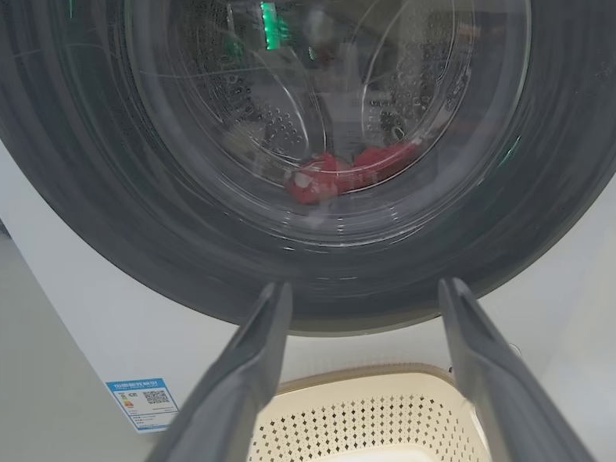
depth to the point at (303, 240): 0.353 m
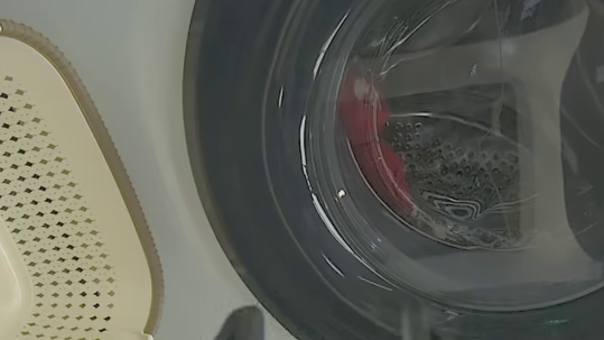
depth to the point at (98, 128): 0.429 m
